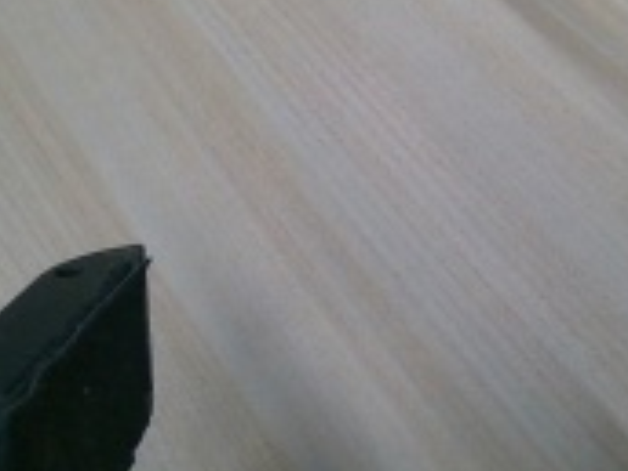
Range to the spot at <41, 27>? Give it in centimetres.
16.9 centimetres
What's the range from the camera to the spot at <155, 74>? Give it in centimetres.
16.0 centimetres
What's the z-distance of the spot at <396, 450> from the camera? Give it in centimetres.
12.2 centimetres
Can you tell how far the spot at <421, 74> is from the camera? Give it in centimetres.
15.4 centimetres
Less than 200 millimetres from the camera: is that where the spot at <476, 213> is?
Yes
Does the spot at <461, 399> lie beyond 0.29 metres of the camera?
No
